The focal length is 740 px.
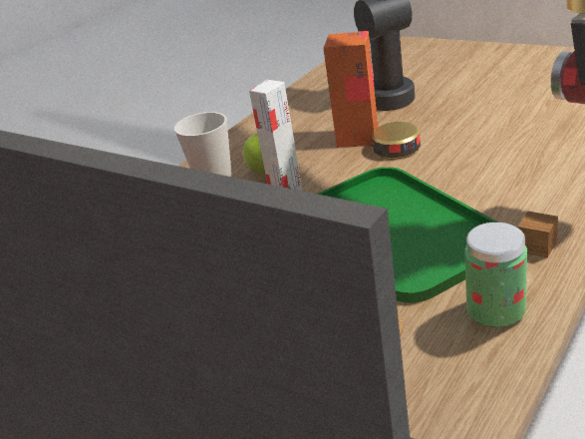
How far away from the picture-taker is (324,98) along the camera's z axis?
1.57 m

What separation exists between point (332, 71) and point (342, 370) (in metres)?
0.92

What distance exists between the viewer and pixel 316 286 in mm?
412

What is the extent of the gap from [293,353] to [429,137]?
3.122 ft

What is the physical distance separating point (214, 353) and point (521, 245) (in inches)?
18.28

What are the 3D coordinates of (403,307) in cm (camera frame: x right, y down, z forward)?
(14.4, 11.5, 95.6)

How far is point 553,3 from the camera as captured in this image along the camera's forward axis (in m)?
1.57

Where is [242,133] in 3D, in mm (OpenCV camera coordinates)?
(-100, -173, 1484)

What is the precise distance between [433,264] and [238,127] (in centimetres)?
63.1

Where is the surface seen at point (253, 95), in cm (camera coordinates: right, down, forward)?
(-6.0, -19.1, 114.3)

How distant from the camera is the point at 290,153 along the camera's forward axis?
3.953 feet

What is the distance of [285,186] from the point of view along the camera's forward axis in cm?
121.5

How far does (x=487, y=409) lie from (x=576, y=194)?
0.46 metres

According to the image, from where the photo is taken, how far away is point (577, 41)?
91.1 cm

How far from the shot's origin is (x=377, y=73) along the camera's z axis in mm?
1455

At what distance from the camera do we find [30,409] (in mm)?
780

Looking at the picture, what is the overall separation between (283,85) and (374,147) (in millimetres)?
240

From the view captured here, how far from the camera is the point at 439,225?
1.09m
